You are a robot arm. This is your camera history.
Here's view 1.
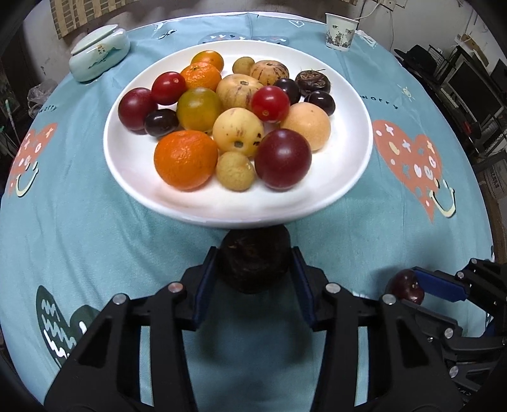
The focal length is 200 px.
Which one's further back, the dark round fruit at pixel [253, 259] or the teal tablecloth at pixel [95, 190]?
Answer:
teal tablecloth
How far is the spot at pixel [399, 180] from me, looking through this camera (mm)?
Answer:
165
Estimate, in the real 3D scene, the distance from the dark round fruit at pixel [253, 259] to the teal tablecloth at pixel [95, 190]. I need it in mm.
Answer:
155
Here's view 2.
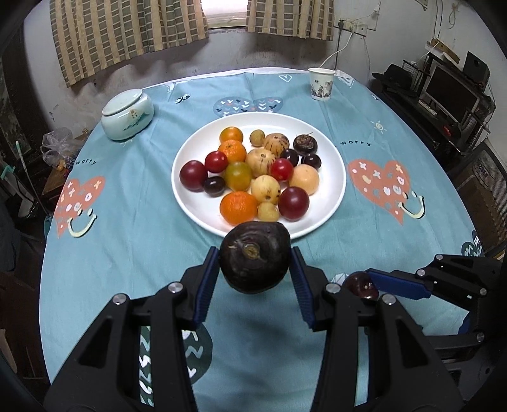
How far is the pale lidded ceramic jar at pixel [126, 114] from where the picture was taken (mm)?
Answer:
318
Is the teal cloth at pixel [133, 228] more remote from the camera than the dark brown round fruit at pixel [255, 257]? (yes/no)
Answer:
Yes.
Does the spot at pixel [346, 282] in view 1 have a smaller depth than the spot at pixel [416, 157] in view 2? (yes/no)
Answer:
Yes.
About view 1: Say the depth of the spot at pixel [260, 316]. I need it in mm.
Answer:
114
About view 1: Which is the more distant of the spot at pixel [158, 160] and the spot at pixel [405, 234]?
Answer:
spot at pixel [405, 234]
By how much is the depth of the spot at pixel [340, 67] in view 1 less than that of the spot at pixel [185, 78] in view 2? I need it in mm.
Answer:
282
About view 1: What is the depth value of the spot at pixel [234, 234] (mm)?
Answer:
118
